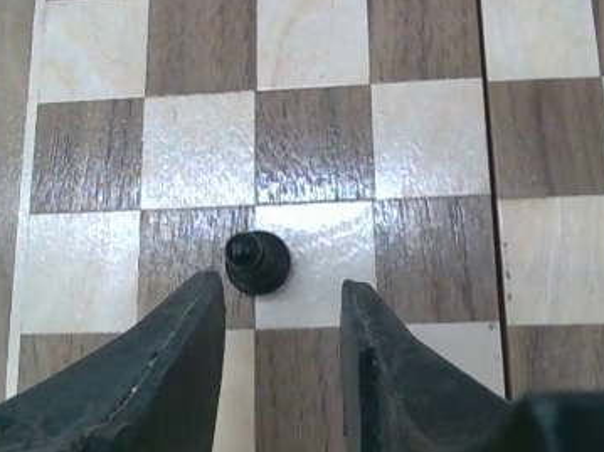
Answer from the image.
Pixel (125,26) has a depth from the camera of 19.6 centimetres.
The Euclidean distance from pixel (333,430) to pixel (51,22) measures 13.3 centimetres.
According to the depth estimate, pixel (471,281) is 17.2 centimetres from the camera.
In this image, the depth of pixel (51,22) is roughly 19.9 centimetres.
